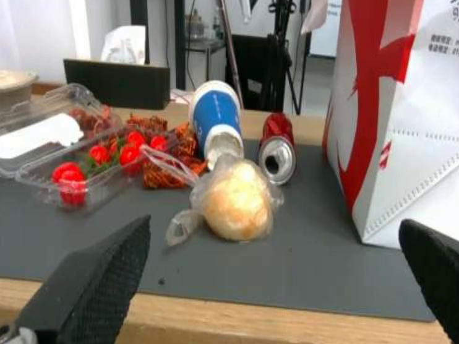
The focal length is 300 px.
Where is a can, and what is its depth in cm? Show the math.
Position in the image: (277, 159)
Edges: (259, 148), (294, 148)
Size in pixels = 294 − 259 = 35 px
Real size ≈ 4.9 cm
Depth = focal length × real size ÷ size in pixels = 300 × 4.9 ÷ 35 = 42.0 cm
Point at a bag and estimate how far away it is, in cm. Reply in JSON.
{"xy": [433, 133], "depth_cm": 28.6}
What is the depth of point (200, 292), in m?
0.253
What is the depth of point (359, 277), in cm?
28.5
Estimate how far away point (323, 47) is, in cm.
235.6
